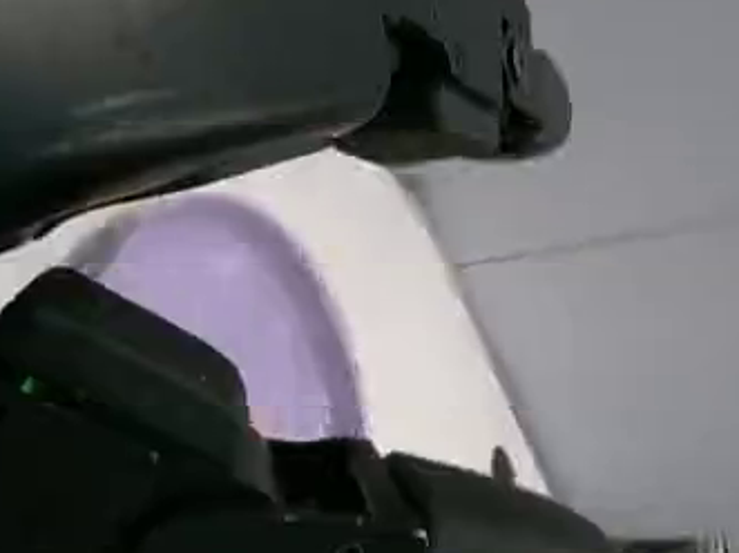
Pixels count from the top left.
The distance from the camera to point x=521, y=362 exceeds that to point x=632, y=123 by one hundred forty-one millimetres.
Point x=626, y=473 is at a depth of seven hundred forty-four millimetres.
The camera sees point x=626, y=239 at a depth of six hundred nine millimetres.
The straight-line distance between point x=626, y=239 and point x=626, y=473 is two hundred forty-two millimetres.
Along the camera's viewing axis, point x=653, y=404 is six hundred ninety-one millimetres out.
A straight line from point x=483, y=377 to point x=653, y=404 would be one hundred thirty-nine millimetres long.
